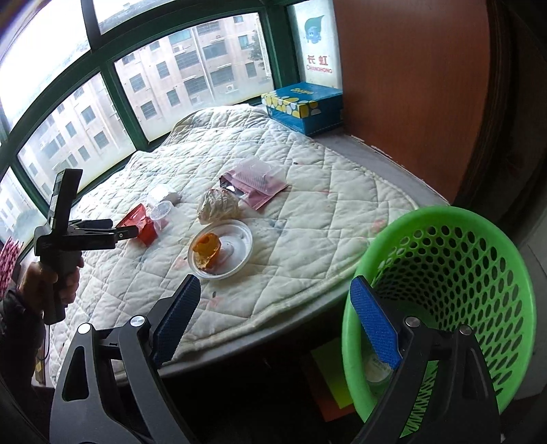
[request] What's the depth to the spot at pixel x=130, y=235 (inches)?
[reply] about 9.7 inches
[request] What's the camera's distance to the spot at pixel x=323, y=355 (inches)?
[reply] about 12.5 inches
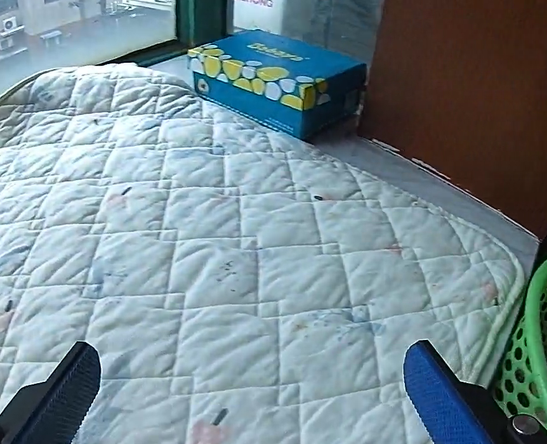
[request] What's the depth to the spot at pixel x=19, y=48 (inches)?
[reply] about 20.5 inches
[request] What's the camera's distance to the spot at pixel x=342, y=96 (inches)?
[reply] about 20.7 inches
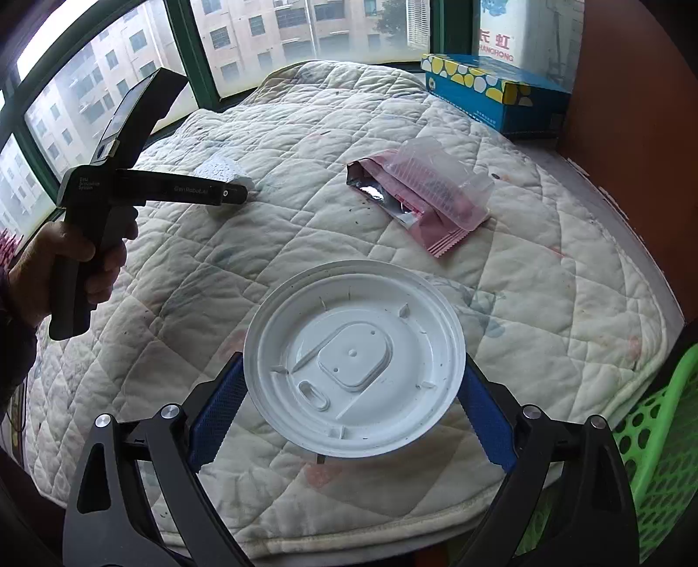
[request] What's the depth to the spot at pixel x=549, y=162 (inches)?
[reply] about 9.8 inches
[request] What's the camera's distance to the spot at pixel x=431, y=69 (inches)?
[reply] about 13.1 inches
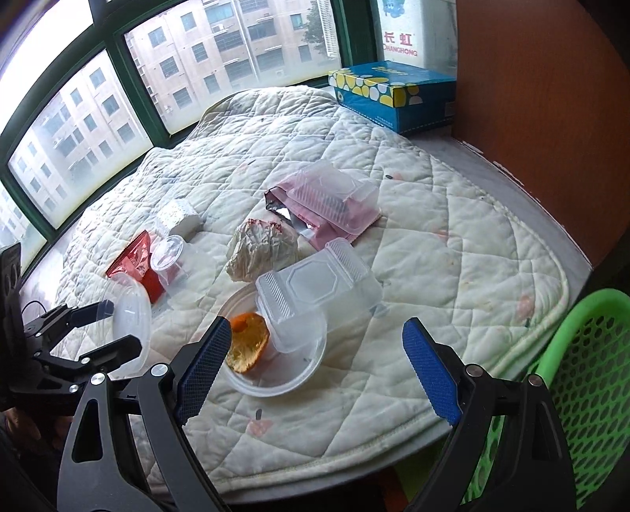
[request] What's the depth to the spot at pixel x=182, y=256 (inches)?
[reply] about 7.9 inches
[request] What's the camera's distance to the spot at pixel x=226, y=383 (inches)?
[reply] about 6.5 inches
